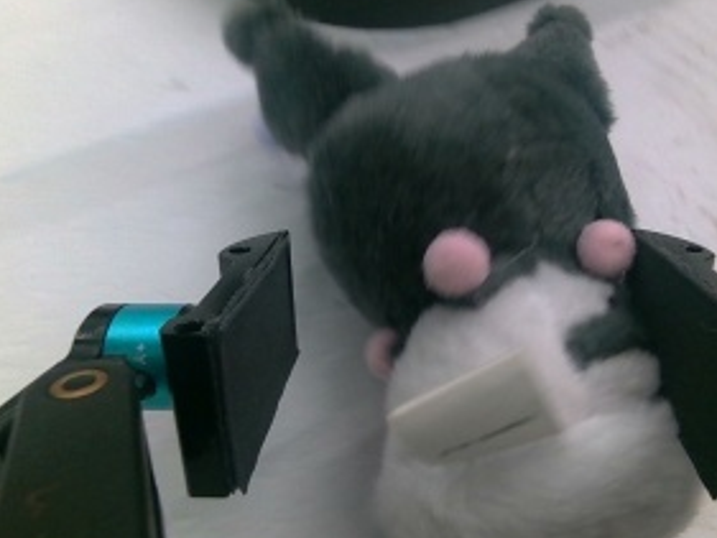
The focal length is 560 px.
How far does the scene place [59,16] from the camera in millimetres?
186

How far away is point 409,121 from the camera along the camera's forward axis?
0.282 ft

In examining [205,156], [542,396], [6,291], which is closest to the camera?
[542,396]

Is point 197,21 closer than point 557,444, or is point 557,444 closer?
point 557,444

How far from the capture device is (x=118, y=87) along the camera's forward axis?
0.17 m

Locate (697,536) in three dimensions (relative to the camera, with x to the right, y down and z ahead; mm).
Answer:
(72, 57, 111)

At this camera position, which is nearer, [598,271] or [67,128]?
[598,271]

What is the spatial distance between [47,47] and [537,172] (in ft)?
0.54

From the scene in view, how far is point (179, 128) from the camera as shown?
164 mm

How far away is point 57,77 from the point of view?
0.17 m

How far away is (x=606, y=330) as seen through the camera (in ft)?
0.28

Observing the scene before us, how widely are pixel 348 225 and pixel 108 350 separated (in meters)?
0.04

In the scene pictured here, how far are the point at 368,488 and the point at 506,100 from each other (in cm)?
8.2

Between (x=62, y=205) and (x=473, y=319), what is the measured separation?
11.7 centimetres

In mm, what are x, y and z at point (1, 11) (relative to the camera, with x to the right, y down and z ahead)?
(-113, -82, 186)

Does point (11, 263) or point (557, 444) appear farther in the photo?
point (11, 263)

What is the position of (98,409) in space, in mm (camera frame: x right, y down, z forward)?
(-29, 15, 64)

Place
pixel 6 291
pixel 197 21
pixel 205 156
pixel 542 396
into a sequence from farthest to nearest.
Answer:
pixel 197 21 > pixel 205 156 > pixel 6 291 > pixel 542 396

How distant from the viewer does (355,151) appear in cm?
8.8

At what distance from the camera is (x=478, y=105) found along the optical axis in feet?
0.30

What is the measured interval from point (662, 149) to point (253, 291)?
147 millimetres

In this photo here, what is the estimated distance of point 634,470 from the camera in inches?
2.98

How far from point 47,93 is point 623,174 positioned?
173 millimetres
